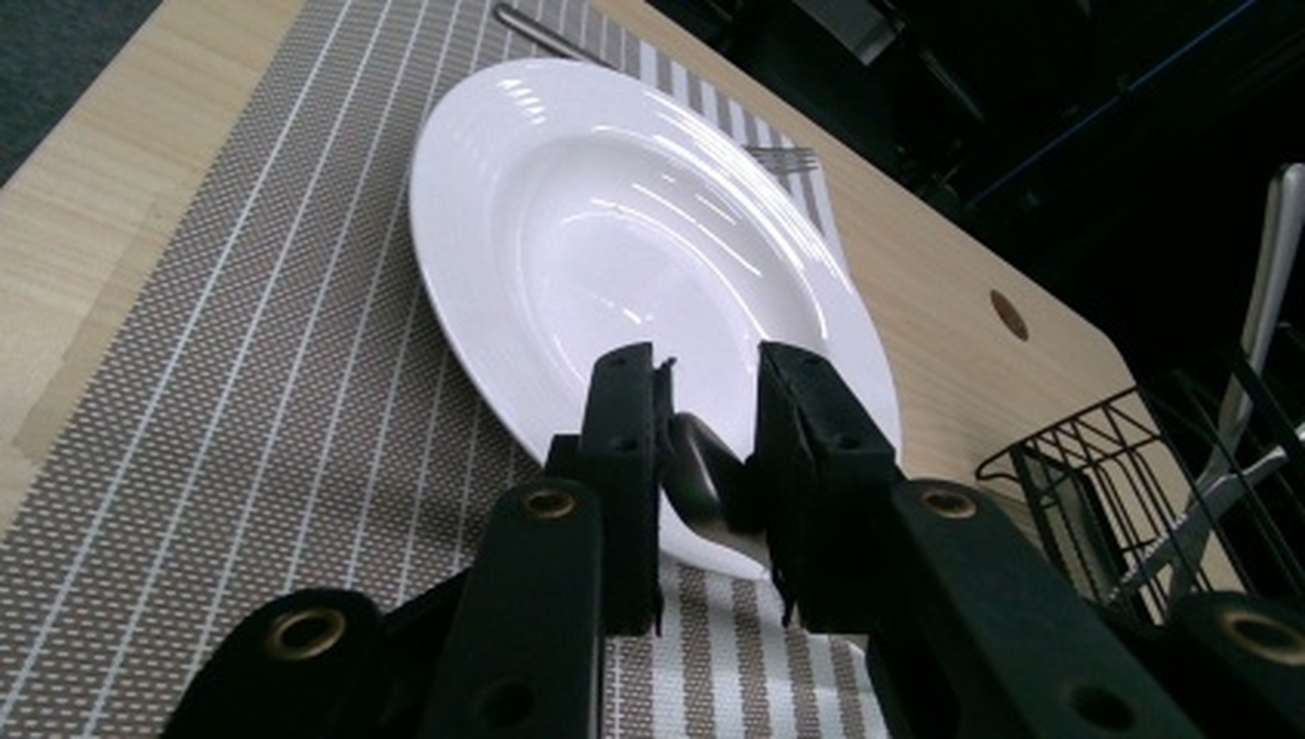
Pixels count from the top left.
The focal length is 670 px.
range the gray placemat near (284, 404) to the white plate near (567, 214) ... 13 cm.
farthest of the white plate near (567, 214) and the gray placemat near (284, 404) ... The white plate.
